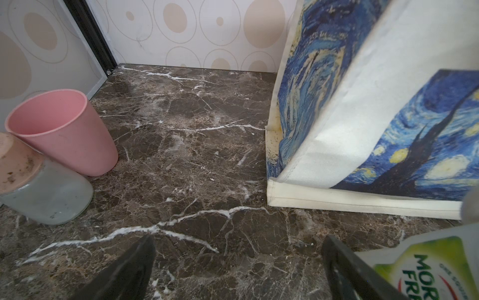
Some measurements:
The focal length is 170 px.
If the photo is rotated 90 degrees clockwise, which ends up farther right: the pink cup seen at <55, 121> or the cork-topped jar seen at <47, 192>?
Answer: the pink cup
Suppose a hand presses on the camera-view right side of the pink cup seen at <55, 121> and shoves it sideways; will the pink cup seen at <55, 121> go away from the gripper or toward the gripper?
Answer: away from the gripper
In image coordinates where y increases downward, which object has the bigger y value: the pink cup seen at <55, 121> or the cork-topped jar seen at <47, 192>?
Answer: the cork-topped jar
